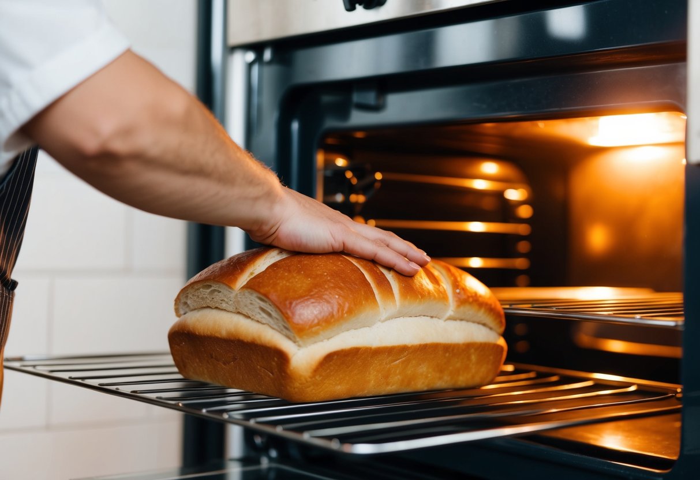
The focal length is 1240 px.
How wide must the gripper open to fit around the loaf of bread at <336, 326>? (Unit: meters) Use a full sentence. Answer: The true width of the loaf of bread at <336, 326> is 0.128 m.
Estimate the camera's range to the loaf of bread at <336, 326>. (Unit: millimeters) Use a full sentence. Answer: The loaf of bread at <336, 326> sits 1060 mm from the camera.
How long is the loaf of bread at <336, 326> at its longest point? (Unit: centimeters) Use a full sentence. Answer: The true length of the loaf of bread at <336, 326>, not its pixel size, is 29.0 cm.
